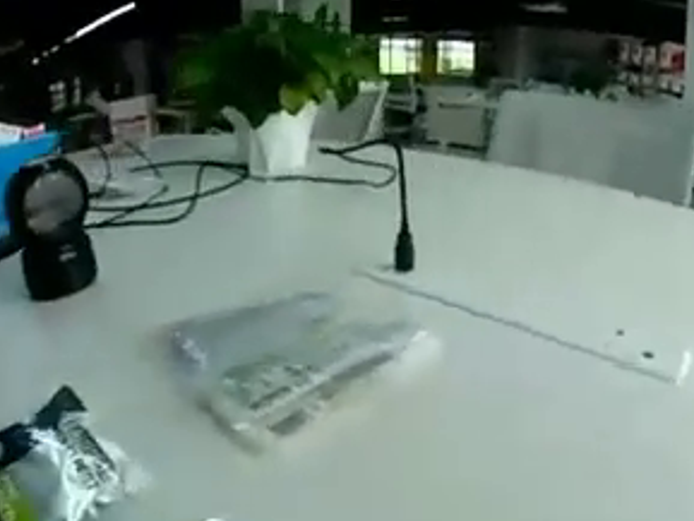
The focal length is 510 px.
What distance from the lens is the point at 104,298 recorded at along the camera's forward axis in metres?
0.45

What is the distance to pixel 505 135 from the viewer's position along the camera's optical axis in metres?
1.04

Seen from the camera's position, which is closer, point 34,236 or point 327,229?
point 34,236

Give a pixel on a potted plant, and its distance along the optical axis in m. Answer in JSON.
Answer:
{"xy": [282, 63], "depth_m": 0.794}

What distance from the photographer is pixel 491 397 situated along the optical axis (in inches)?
11.27

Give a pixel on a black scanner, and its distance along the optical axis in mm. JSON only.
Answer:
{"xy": [49, 260], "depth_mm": 438}

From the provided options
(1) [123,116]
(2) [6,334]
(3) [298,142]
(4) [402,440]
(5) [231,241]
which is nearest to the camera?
(4) [402,440]

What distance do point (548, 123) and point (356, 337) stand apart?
2.757 feet

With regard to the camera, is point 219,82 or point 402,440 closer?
point 402,440

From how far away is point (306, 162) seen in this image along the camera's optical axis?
100.2 cm

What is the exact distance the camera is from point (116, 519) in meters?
0.20

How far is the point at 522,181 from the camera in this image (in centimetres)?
84.3

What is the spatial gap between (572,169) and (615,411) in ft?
2.57

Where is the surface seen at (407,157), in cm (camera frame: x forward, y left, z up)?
(104.6, -12.2, 21.7)

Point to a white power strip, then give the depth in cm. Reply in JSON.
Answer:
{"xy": [534, 327], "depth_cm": 36.2}

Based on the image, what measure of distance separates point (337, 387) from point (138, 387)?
135mm

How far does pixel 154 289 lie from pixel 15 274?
0.24 metres

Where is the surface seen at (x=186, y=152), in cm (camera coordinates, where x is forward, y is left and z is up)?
(125.8, 41.6, 28.8)

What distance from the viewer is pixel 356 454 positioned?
246 mm

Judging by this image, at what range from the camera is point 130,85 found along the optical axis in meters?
5.68
